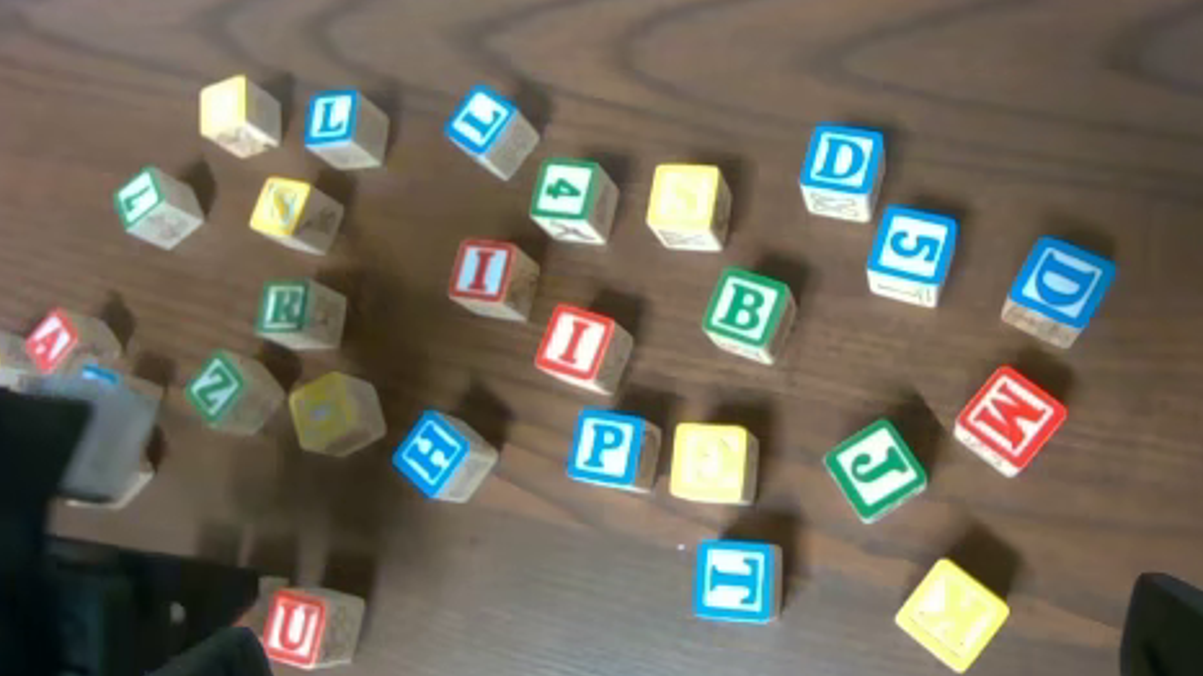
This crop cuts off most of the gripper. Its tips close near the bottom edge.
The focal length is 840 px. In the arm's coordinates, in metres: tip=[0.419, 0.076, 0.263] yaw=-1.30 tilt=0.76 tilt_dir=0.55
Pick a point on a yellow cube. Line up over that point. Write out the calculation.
Yellow cube: at (953, 615)
Where the gripper would land: (838, 636)
Gap right in the picture ≈ 0.044 m
Gap up in the picture ≈ 0.008 m
Picture right, in the arm's axes = (cos(yaw), sin(yaw)) = (cos(-1.30), sin(-1.30)) = (0.267, -0.964)
Picture up, in the arm's axes = (-sin(yaw), cos(yaw)) = (0.964, 0.267)
Move = gap right × picture right + gap up × picture up = 0.044 × (0.267, -0.964) + 0.008 × (0.964, 0.267) = (0.019, -0.040) m
New position = tip + move = (0.419, 0.076) + (0.019, -0.040) = (0.438, 0.036) m
Distance to move = √(0.019² + (-0.040)²) = 0.044 m
Lined up already (within 0.02 m)? 0.044 ≥ 0.02, so no
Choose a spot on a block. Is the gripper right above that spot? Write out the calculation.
Block: at (1064, 279)
Where the gripper would land: (838, 636)
Gap right in the picture ≈ 0.096 m
Gap up in the picture ≈ 0.132 m
Picture right, in the arm's axes = (cos(yaw), sin(yaw)) = (cos(-1.30), sin(-1.30)) = (0.267, -0.964)
Picture up, in the arm's axes = (-sin(yaw), cos(yaw)) = (0.964, 0.267)
Move = gap right × picture right + gap up × picture up = 0.096 × (0.267, -0.964) + 0.132 × (0.964, 0.267) = (0.153, -0.057) m
New position = tip + move = (0.419, 0.076) + (0.153, -0.057) = (0.572, 0.019) m
Distance to move = √(0.153² + (-0.057)²) = 0.163 m
Lined up (within 0.02 m)? 0.163 ≥ 0.02, so no
